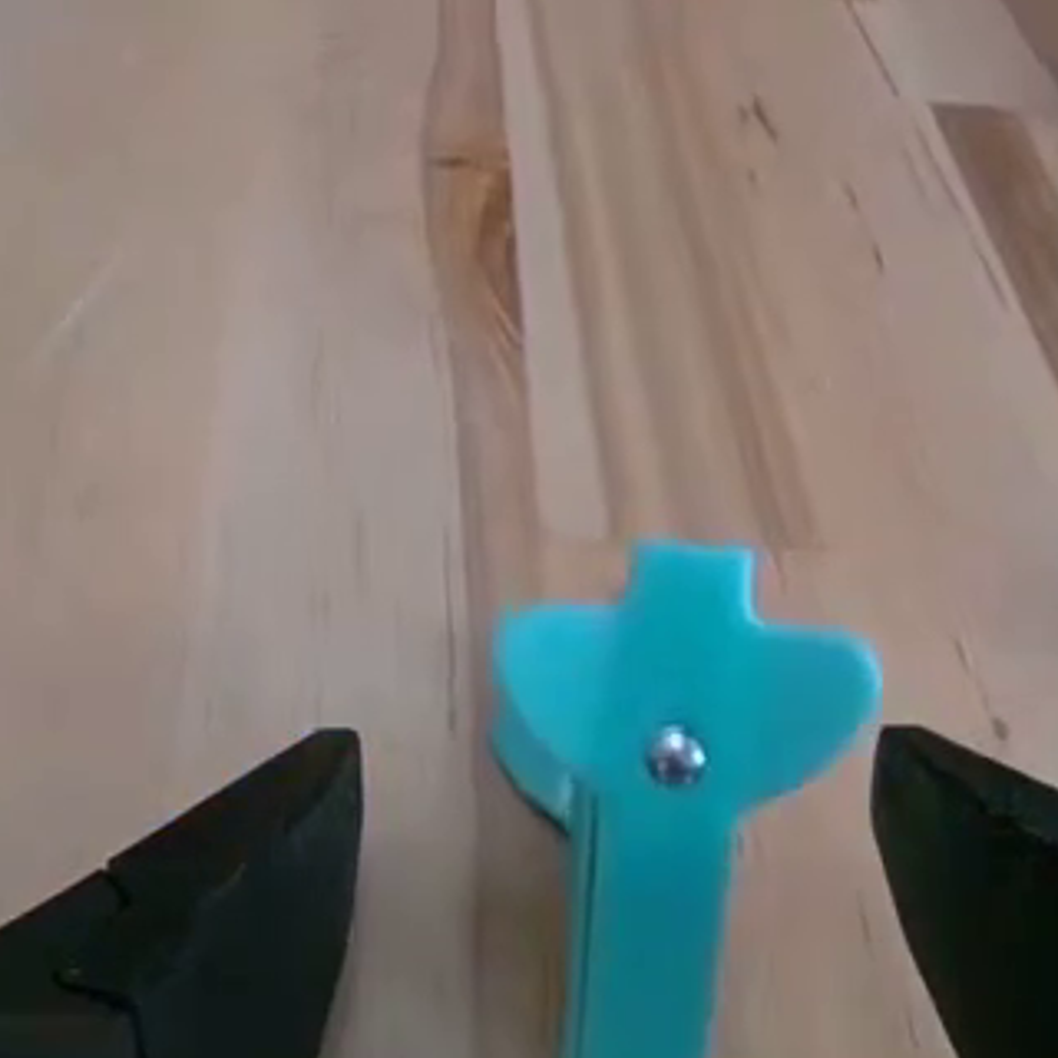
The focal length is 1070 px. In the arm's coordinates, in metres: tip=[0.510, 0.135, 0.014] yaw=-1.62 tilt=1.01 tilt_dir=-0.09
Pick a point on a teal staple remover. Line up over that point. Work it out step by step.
Teal staple remover: at (652, 818)
Going straight down, the gripper lands at: (635, 769)
Gap right in the picture ≈ -0.001 m
Gap up in the picture ≈ -0.012 m
Picture right, in the arm's axes = (cos(yaw), sin(yaw)) = (cos(-1.62), sin(-1.62)) = (-0.049, -0.999)
Picture up, in the arm's axes = (-sin(yaw), cos(yaw)) = (0.999, -0.049)
Move = gap right × picture right + gap up × picture up = -0.001 × (-0.049, -0.999) + (-0.012) × (0.999, -0.049) = (-0.012, 0.002) m
Target = tip + move = (0.510, 0.135) + (-0.012, 0.002) = (0.498, 0.137) m
Length of the move = √((-0.012)² + 0.002²) = 0.012 m
Lined up before the move (within 0.02 m)? 0.012 < 0.02, so yes
